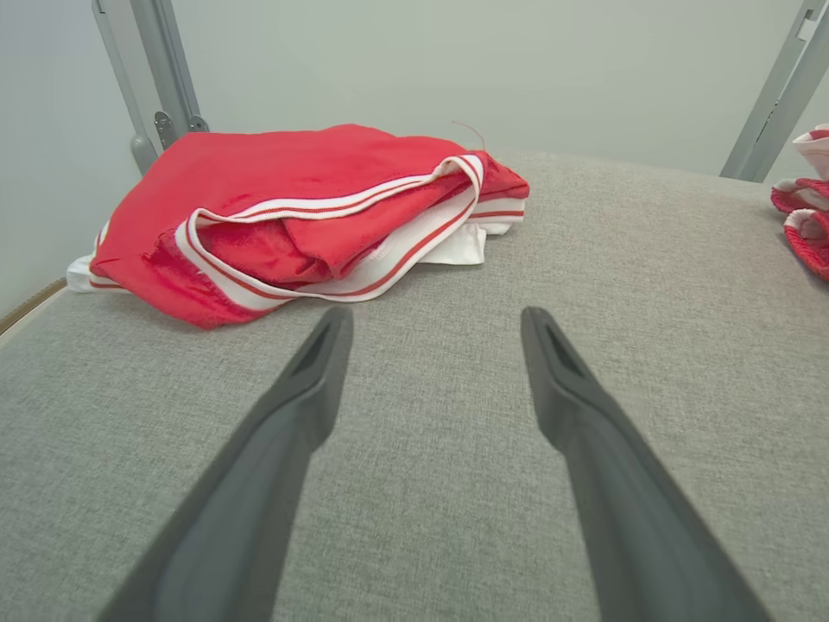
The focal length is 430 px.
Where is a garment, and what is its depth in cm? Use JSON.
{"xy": [268, 218], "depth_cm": 22.9}
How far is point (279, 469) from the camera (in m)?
0.069
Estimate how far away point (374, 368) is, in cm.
21.0
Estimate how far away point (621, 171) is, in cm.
40.4
